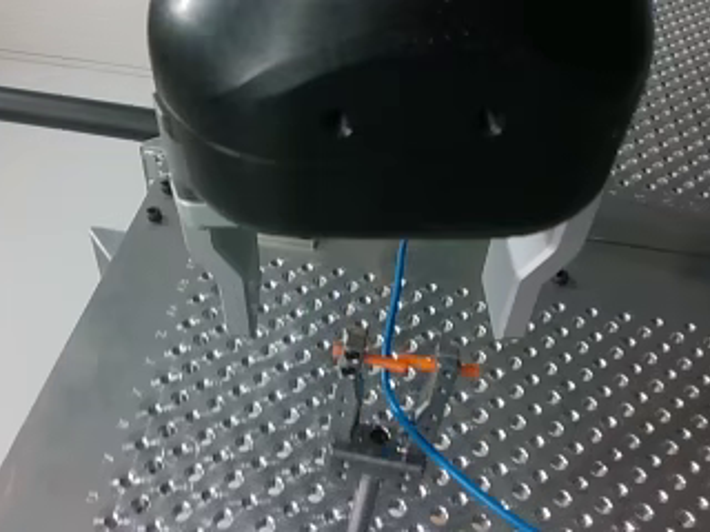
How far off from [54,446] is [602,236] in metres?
0.372

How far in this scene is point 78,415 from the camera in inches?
13.43

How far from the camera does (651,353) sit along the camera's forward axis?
1.335ft

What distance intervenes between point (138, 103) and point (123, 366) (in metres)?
1.508

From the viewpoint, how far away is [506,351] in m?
0.397

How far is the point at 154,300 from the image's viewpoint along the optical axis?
40.0 cm

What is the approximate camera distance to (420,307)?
41.6 centimetres

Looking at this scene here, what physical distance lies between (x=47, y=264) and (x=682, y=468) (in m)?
1.260

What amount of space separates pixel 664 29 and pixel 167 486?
2.184 feet

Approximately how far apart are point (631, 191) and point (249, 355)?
319mm

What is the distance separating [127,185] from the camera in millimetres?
1510

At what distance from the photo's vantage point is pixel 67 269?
133.1 centimetres

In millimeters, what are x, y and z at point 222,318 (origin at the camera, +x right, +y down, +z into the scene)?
(-78, 31, 394)

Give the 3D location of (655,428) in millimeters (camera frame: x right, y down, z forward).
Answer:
(161, 88, 369)

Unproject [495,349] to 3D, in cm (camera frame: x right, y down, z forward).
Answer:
(8.3, 4.9, 40.2)

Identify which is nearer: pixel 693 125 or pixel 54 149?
pixel 693 125

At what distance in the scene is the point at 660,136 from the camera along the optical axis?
57.5cm

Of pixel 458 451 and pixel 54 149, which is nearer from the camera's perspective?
pixel 458 451

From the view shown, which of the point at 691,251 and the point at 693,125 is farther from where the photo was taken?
the point at 693,125

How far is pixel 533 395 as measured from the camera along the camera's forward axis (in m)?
0.377

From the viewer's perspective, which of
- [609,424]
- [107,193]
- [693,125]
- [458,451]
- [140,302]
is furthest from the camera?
[107,193]

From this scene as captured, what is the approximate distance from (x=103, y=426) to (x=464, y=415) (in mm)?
189

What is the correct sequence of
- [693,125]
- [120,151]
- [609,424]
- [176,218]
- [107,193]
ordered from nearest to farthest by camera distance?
[609,424], [176,218], [693,125], [107,193], [120,151]
